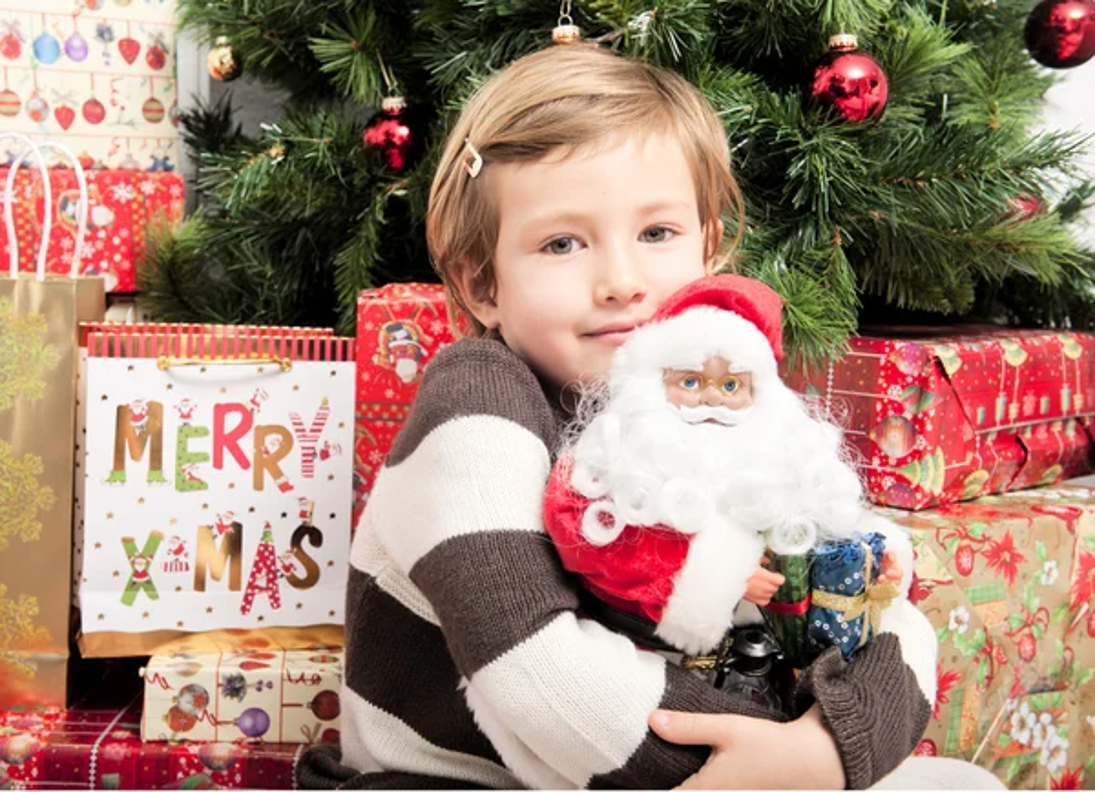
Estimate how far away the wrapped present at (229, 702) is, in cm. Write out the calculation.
Endpoints: (142, 696), (339, 696)
Real span ≈ 20.0 cm
Apparent span = 339 − 142 = 197 px
Focal length ≈ 1190 px
Distance = focal length × real span ÷ apparent span = 1190 × 20.0 ÷ 197 = 120.8 cm
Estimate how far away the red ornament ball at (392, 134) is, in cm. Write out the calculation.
Endpoints: (393, 95), (393, 172)
Real span ≈ 9.0 cm
Apparent span = 172 − 95 = 77 px
Distance = focal length × real span ÷ apparent span = 1190 × 9.0 ÷ 77 = 139.1 cm
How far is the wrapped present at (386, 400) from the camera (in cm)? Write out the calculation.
Endpoints: (362, 291), (357, 522)
Real span ≈ 23.9 cm
Apparent span = √((362 − 357)² + (522 − 291)²) = 231 px
Distance = focal length × real span ÷ apparent span = 1190 × 23.9 ÷ 231 = 123.1 cm
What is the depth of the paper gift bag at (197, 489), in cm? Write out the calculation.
Endpoints: (209, 324), (209, 650)
Real span ≈ 34.4 cm
Apparent span = 650 − 324 = 326 px
Distance = focal length × real span ÷ apparent span = 1190 × 34.4 ÷ 326 = 125.6 cm
